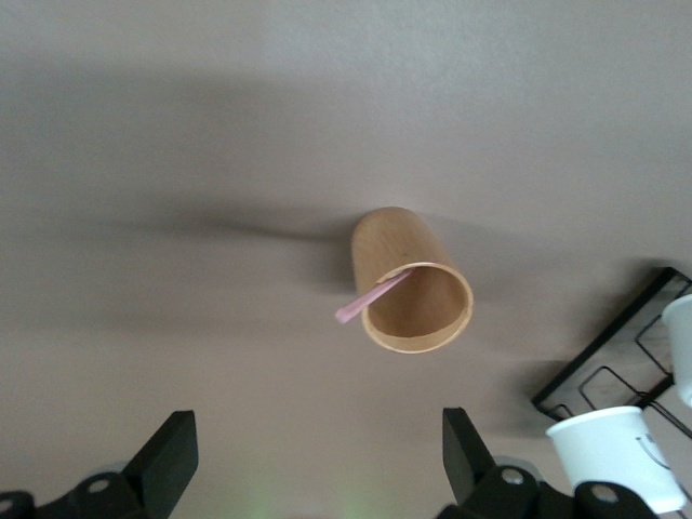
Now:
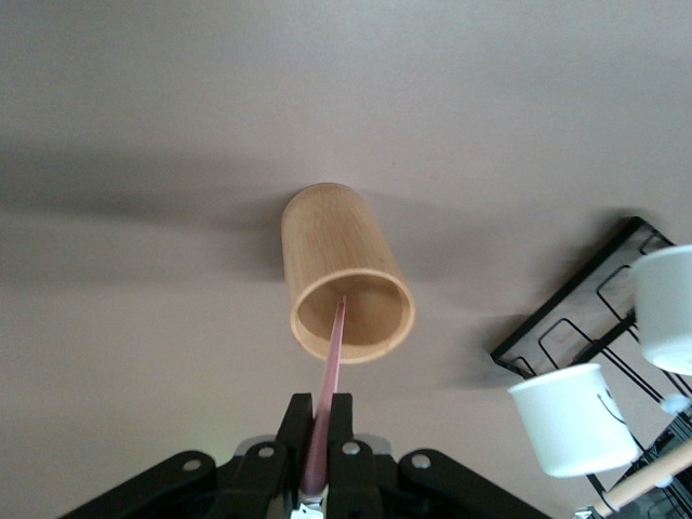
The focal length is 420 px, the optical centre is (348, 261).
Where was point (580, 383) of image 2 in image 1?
[617, 424]
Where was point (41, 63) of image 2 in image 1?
[169, 132]
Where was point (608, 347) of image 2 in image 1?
[656, 401]
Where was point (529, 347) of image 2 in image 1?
[571, 395]
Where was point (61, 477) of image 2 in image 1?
hidden
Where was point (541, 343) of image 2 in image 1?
[583, 392]
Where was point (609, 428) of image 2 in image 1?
[651, 472]
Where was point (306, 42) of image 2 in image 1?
[364, 115]
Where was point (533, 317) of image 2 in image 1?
[573, 364]
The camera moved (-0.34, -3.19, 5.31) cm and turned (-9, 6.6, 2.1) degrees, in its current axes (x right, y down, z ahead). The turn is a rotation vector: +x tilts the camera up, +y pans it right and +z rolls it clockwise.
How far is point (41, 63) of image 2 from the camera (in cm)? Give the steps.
Match in image 1: (169, 132)
Lens distortion: small
Corrected for the turn = (169, 132) rotated by (9, -6.6, -2.1) degrees = (88, 53)
Disparity in x = 88 - 41 = 47 px
Pixels from centre = 88 - 348 = -260 px
Depth = (focal length · move right - pixels from centre · move ahead) / disparity = (420 · (-0.34) - (-260) · 5.31) / 47 = (-142.8 - (-1380.6)) / 47 = 1237.8 / 47 = 26.3 cm
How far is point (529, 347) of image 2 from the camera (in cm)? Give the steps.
Match in image 1: (571, 395)
Lens distortion: small
Corrected for the turn = (571, 395) rotated by (9, -6.6, -2.1) degrees = (509, 314)
Disparity in y = 314 - 347 = -33 px
Pixels from centre = 314 - 261 = 53 px
Depth = (focal length · move down - pixels from centre · move ahead) / disparity = (420 · (-3.19) - 53 · 5.31) / (-33) = (-1339.8 - 281.43) / (-33) = -1621.23 / (-33) = 49.1 cm
